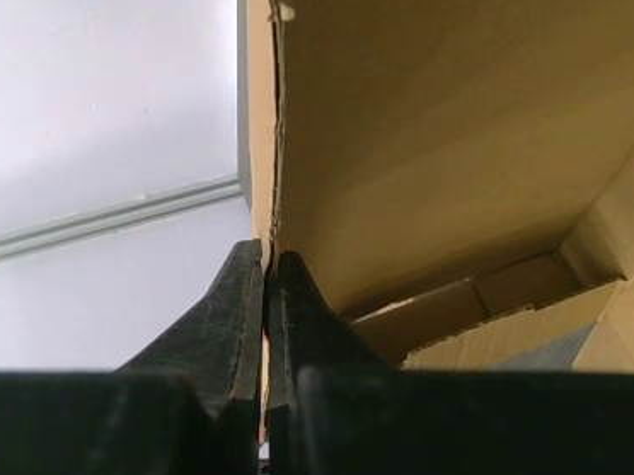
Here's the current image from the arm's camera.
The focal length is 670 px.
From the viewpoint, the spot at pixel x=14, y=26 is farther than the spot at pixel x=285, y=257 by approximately 19.1 inches.
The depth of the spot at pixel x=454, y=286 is 10.0 inches.
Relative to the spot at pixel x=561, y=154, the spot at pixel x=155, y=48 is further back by 20.7 inches.
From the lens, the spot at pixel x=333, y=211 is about 6.4 inches away.
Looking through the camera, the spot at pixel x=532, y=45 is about 5.4 inches away.
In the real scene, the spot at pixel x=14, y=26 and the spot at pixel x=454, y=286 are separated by 21.8 inches, point to point.
